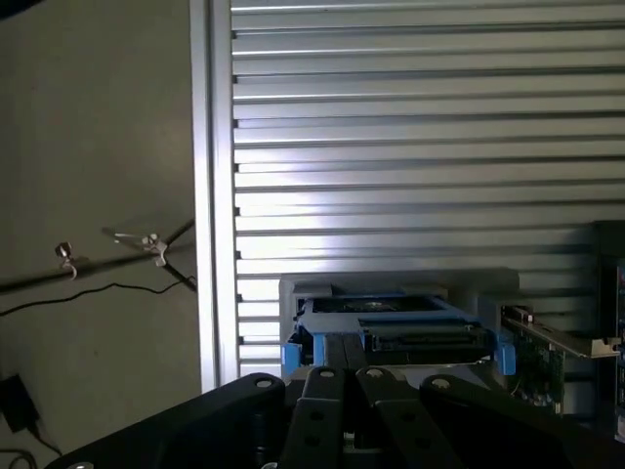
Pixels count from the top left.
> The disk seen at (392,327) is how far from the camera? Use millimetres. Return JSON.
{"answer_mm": 218}
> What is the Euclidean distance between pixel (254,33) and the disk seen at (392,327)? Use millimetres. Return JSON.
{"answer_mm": 292}
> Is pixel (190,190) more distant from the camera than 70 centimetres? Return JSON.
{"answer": true}
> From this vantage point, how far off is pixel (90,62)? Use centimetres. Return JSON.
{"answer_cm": 124.2}
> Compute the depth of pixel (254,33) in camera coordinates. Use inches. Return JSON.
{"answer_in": 13.9}
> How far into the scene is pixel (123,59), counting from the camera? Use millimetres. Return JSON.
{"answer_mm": 1235}
